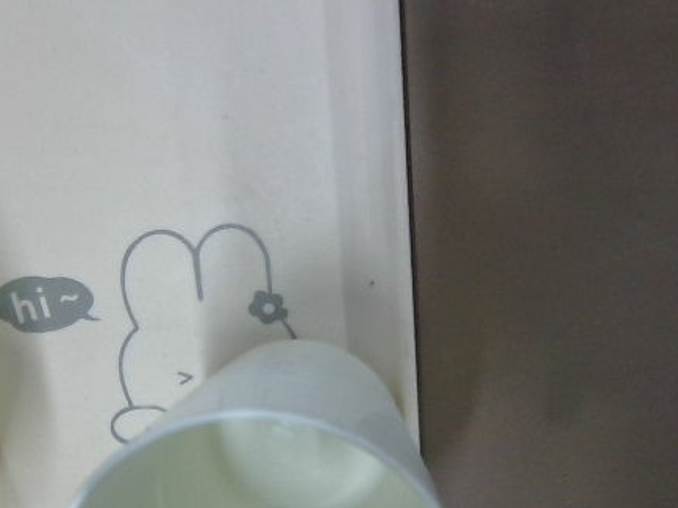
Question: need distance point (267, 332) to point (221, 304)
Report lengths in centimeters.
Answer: Best guess: 1.5 cm.

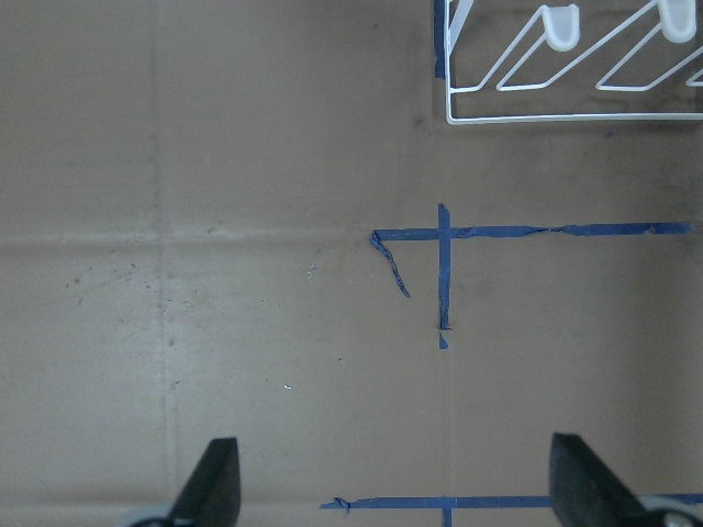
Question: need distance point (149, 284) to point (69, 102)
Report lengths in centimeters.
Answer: Best guess: 17.7 cm.

